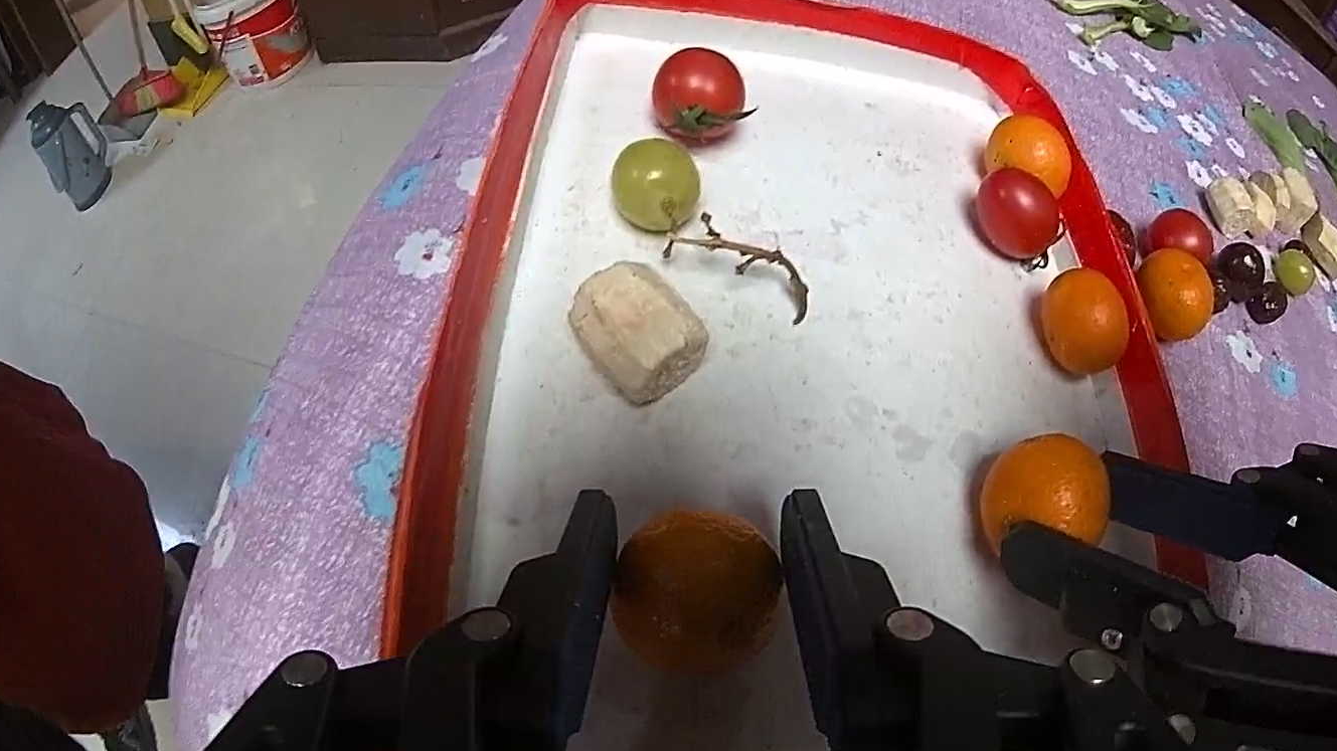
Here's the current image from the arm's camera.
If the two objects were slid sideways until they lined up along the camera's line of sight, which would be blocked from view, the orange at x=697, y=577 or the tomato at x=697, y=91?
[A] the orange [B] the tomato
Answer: B
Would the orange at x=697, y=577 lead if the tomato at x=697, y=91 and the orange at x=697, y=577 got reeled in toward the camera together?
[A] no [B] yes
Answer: B
